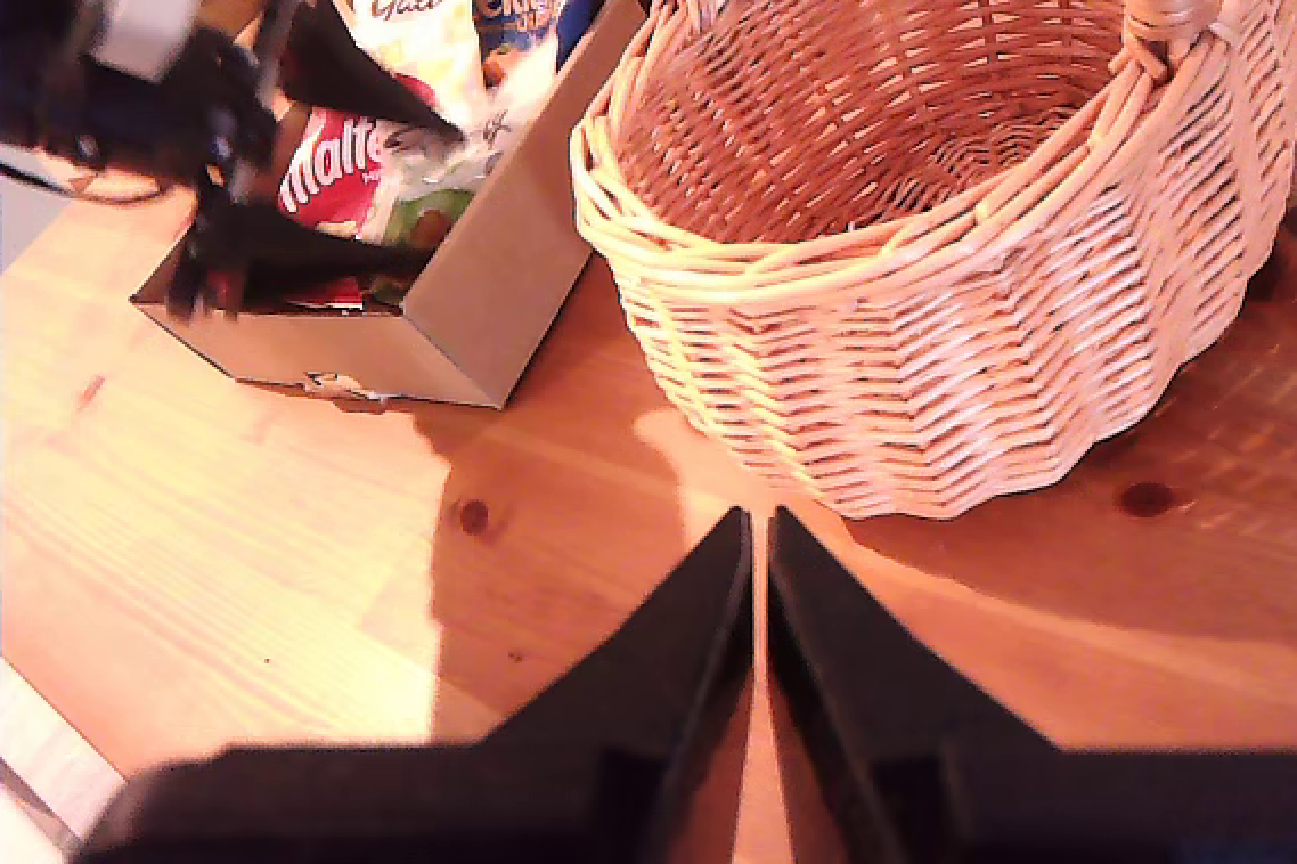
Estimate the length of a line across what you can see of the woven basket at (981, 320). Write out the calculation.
Physical size ≈ 20.3 cm
Edge pixels: (570, 144), (1295, 144)
Size in pixels = 1295 − 570 = 725 px
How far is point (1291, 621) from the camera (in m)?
0.26
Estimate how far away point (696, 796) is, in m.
0.09
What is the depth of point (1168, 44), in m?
0.23
